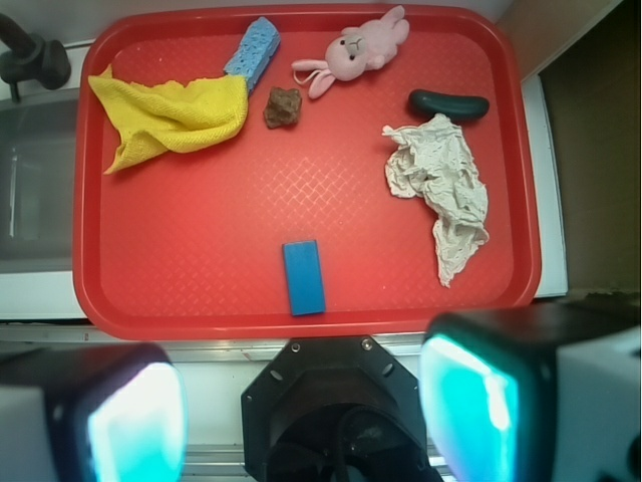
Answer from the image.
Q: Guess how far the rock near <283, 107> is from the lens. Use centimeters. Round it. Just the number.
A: 28
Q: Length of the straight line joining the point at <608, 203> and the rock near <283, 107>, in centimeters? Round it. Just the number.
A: 28
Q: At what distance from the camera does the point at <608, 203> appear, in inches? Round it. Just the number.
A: 10
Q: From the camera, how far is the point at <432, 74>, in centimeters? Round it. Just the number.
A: 30
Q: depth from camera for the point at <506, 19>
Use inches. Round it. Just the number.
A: 11
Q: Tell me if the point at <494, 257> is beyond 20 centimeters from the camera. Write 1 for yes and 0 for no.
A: 1
